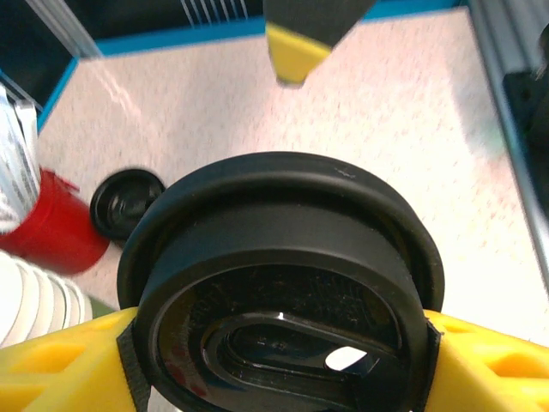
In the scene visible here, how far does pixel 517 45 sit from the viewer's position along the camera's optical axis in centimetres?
44.5

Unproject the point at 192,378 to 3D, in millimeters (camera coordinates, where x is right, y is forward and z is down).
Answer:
(-22, 88, 46)

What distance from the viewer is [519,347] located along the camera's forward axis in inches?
2.71

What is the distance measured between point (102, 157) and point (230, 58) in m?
0.264

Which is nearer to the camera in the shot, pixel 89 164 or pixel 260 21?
pixel 89 164

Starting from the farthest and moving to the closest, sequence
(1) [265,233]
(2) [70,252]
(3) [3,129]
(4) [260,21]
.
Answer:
(4) [260,21] → (2) [70,252] → (3) [3,129] → (1) [265,233]

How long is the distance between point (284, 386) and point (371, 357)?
2.5 centimetres

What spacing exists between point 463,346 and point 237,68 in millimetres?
551

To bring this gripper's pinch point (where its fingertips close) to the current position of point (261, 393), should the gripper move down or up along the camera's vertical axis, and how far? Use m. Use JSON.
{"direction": "down", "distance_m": 0.017}

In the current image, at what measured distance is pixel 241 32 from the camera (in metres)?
0.608

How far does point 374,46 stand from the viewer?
0.504m

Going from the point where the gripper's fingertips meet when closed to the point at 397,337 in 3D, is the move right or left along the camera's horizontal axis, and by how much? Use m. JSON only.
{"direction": "right", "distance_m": 0.028}

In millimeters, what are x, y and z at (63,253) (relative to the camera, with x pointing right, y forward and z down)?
(-241, 379, 55)

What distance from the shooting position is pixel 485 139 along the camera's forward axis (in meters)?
0.387

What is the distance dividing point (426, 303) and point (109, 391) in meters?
0.081

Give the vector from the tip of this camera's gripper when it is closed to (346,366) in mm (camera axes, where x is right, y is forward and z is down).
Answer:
(19, 2, 12)

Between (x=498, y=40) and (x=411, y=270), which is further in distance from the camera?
(x=498, y=40)

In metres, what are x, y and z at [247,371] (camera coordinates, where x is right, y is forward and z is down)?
(-0.007, 0.090, 0.045)

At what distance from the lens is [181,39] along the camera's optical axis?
63.9 cm

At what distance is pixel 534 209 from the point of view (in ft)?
1.099

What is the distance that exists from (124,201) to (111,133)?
20.4 centimetres

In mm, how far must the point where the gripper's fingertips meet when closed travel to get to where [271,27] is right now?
138

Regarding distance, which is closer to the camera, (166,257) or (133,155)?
(166,257)

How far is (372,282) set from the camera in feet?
0.222

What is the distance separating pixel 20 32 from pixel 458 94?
2.374 feet

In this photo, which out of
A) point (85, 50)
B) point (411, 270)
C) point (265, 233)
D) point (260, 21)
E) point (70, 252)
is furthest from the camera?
point (85, 50)

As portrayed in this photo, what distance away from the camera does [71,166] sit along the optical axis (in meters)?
0.520
